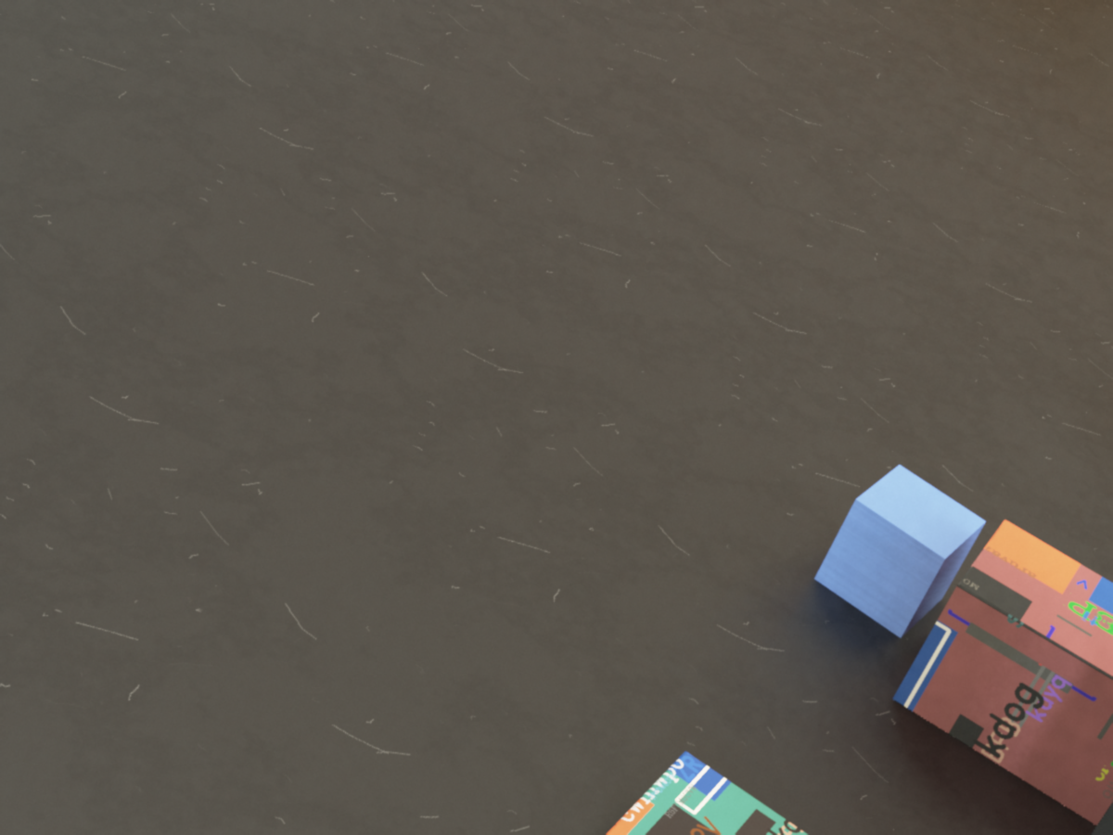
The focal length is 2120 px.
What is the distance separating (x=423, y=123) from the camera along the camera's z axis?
1307 mm

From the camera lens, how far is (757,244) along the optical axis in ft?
4.352

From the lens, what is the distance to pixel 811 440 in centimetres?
115.5

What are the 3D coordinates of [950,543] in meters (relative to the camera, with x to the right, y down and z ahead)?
(0.189, 0.060, 1.018)

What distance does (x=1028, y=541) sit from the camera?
100.1cm

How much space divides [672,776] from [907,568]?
213mm

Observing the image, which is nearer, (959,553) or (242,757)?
(242,757)

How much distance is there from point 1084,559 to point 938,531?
0.539 ft

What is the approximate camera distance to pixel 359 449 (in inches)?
39.71

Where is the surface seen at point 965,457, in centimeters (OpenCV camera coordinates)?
(23.1, 2.3, 119.7)

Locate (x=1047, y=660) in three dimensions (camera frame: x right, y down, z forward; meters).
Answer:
(0.218, 0.108, 0.944)

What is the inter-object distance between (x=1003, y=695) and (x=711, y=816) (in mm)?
184

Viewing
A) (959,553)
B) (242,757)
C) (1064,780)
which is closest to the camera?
(242,757)

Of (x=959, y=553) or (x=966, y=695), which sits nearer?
(x=966, y=695)

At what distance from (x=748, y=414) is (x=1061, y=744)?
0.278 metres

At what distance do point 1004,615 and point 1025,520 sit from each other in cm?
22.7

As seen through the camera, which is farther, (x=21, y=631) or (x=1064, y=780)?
(x=1064, y=780)

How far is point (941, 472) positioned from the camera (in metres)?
1.174

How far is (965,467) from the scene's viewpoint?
1.188 metres

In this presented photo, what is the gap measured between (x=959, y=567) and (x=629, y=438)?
0.179 meters

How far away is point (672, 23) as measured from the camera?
157.6 cm

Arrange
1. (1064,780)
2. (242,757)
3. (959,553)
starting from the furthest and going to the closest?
(959,553), (1064,780), (242,757)

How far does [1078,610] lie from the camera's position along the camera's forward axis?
3.172 feet
